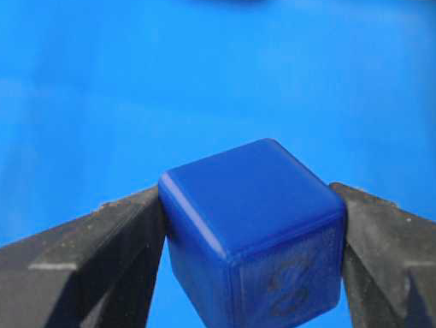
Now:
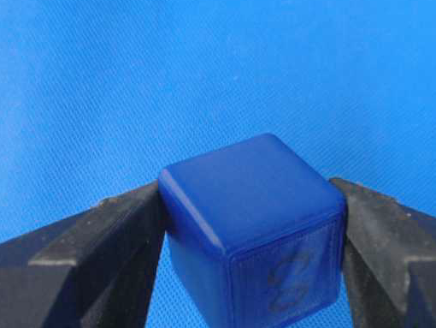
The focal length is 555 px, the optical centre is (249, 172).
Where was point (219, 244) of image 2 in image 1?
moved
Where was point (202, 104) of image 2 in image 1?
hidden
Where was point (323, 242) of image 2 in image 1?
moved
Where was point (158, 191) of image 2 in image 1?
on the gripper
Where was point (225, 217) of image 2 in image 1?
moved
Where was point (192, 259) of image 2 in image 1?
moved
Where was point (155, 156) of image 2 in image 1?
hidden
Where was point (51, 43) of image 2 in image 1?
[22, 200]
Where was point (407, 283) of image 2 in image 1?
on the gripper
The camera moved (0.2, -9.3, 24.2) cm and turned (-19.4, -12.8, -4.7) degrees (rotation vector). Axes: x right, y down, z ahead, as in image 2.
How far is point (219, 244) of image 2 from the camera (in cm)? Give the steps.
Same point in image 1: it moved, so can't triangulate
Estimated depth ≈ 11.5 cm
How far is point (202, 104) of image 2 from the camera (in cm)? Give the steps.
Same point in image 1: hidden, so can't triangulate
Estimated depth ≈ 21.7 cm
